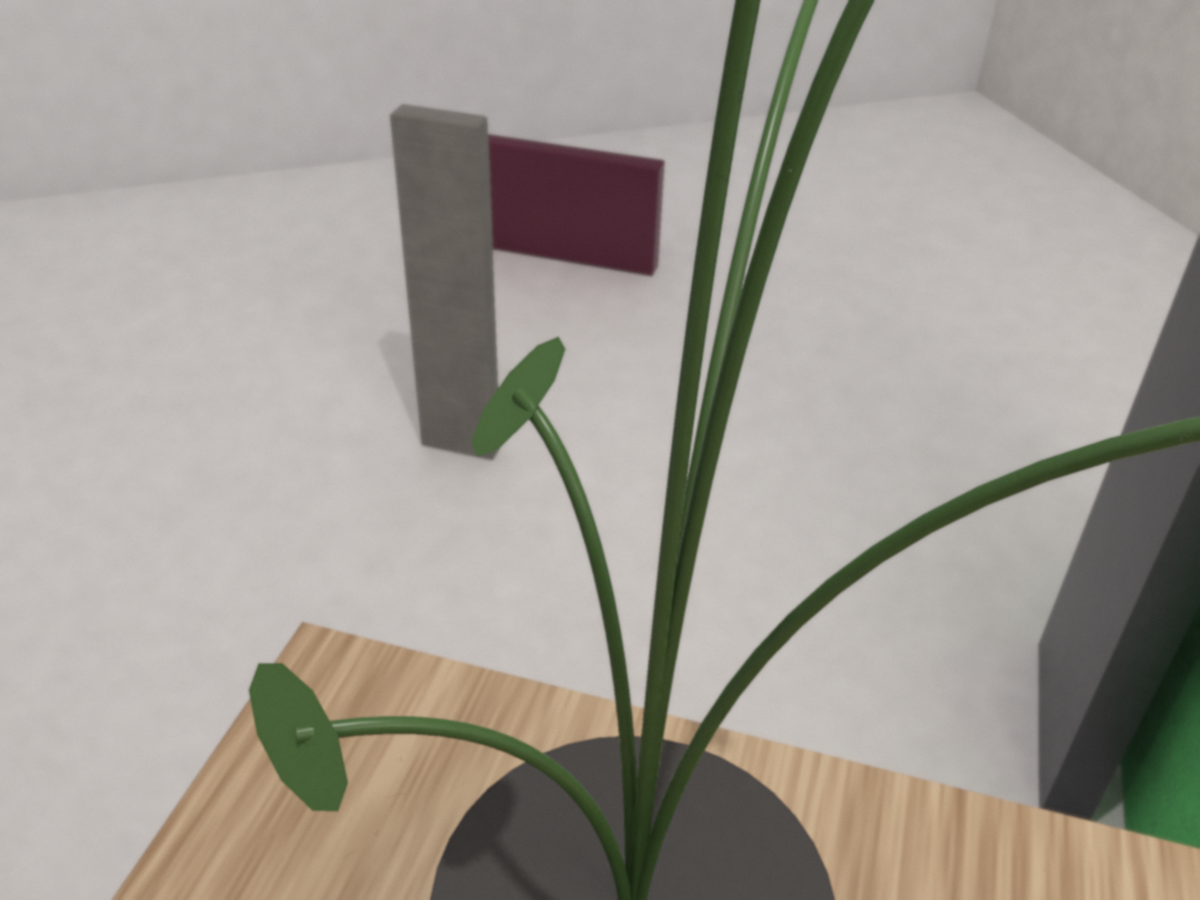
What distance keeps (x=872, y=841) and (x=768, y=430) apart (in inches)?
60.15

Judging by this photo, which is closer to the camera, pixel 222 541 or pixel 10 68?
pixel 222 541

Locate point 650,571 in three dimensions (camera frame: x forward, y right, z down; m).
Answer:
(1.689, 0.075, 0.181)

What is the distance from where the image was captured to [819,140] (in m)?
2.93

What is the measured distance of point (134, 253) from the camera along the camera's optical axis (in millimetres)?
2394

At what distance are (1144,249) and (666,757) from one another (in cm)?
251.0

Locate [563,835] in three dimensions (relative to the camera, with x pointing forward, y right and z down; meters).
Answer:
(0.341, -0.011, 0.116)

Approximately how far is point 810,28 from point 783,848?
9.566 feet

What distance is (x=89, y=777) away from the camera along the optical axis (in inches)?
54.67

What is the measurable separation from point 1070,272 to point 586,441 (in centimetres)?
119.6

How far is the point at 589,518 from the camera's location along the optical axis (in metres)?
0.26

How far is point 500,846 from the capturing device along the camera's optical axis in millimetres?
338

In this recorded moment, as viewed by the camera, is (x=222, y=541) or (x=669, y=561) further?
(x=222, y=541)

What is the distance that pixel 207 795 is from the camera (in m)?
0.47

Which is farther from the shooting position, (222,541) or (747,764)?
(222,541)

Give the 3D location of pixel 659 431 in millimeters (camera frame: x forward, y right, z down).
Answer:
(1956, 102, -32)

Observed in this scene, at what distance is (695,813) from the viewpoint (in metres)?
0.35

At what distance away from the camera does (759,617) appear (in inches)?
63.84

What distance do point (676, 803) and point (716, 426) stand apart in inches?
4.52

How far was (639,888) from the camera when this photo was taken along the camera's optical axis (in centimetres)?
31.6

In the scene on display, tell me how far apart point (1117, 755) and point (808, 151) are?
4.183 feet

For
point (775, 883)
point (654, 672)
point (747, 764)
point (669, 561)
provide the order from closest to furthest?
point (669, 561) → point (654, 672) → point (775, 883) → point (747, 764)

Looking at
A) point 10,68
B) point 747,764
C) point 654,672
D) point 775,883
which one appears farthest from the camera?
point 10,68
